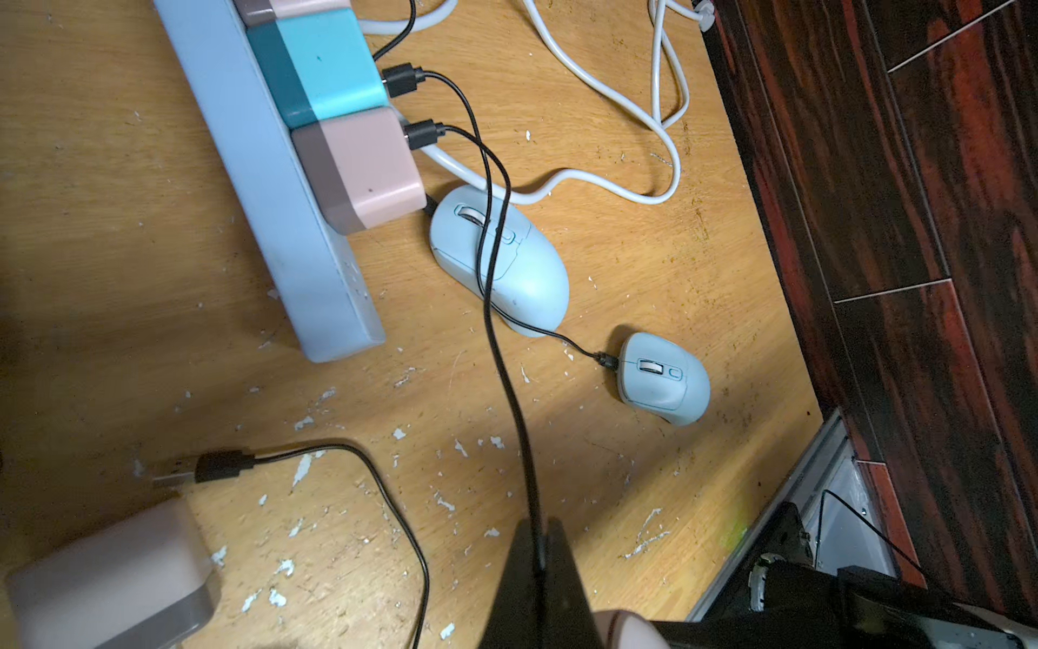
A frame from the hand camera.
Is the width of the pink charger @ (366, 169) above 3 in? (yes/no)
No

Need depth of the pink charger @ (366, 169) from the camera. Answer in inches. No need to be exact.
The camera is 6 in from the pink charger @ (366, 169).

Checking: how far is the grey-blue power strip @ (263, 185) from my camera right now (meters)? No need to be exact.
Around 0.15 m.

